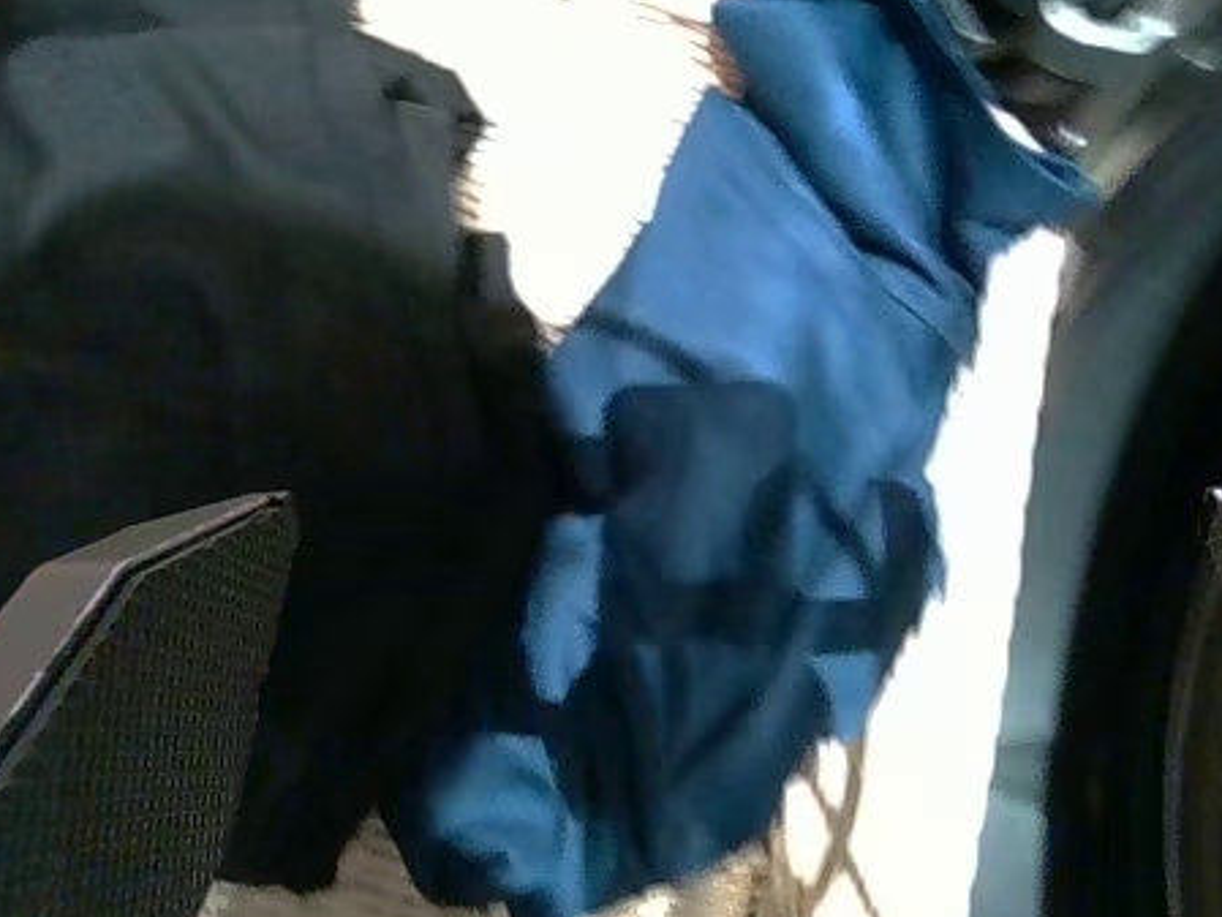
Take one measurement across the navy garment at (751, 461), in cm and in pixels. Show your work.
Physical span ~ 11.0 cm
Endpoints: (545, 384), (937, 532)
Apparent span = sqrt((937 - 545)**2 + (532 - 384)**2) = 419 px
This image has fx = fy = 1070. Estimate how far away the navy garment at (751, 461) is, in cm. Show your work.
Distance = focal length * physical span / apparent span = 1070 * 11.0 / 419 = 28.1 cm
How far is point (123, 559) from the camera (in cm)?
8.3
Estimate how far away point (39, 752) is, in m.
0.07
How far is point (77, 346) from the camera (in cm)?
23.7
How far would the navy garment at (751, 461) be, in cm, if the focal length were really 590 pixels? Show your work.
Distance = focal length * physical span / apparent span = 590 * 11.0 / 419 = 15.5 cm
